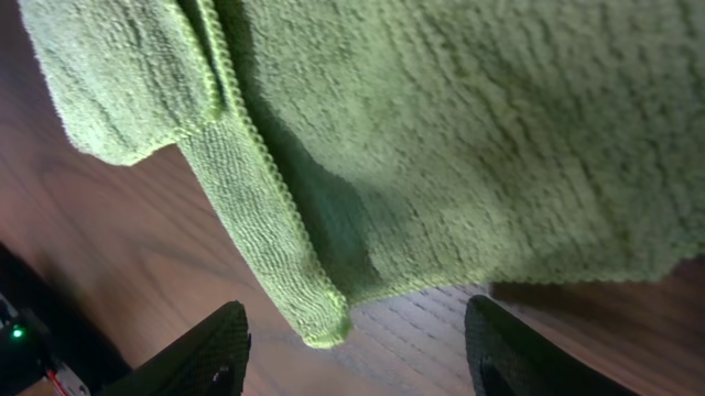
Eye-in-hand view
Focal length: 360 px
the point at x=483, y=48 depth:
62 mm
shallower of the point at x=90, y=278 and the point at x=102, y=132:
the point at x=102, y=132
shallower of the point at x=118, y=311 and the point at x=304, y=165:
the point at x=304, y=165
distance camera to the point at x=241, y=238:
113 mm
depth reading for the point at x=578, y=352:
94 mm
distance the point at x=102, y=132 to the point at x=118, y=311:
203 mm
range the point at x=90, y=278 to the point at x=304, y=165:
277 mm
distance from the point at x=578, y=352 to the point at x=241, y=238:
101 mm
